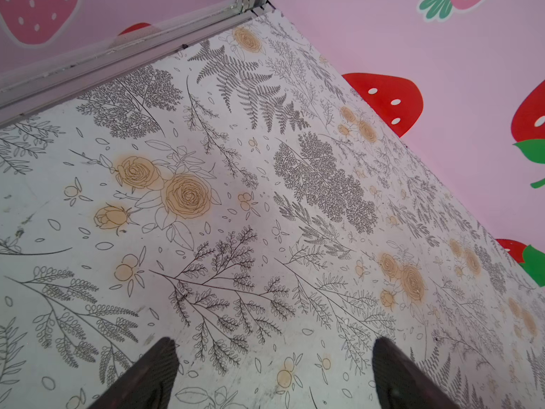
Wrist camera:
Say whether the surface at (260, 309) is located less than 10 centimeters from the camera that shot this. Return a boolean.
False
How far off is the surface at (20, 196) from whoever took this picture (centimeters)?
Around 14.9 centimeters
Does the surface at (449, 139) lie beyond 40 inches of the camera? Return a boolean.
False
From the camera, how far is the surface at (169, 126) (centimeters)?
Around 21.5 centimeters
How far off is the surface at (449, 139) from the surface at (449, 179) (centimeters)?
Around 7.4 centimeters
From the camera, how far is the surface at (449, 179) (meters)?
Around 0.440 meters
